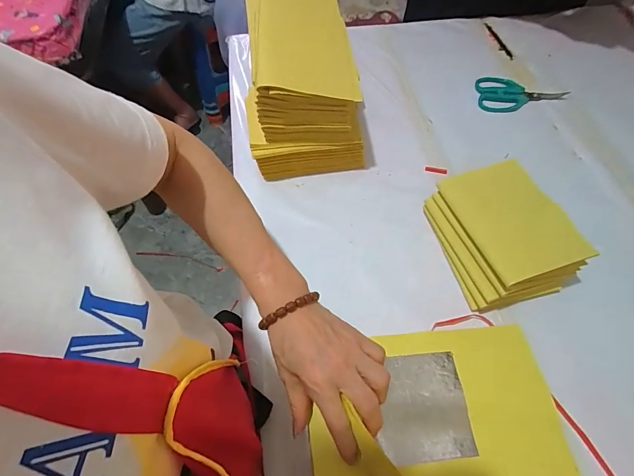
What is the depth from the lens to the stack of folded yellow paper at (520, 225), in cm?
43.7
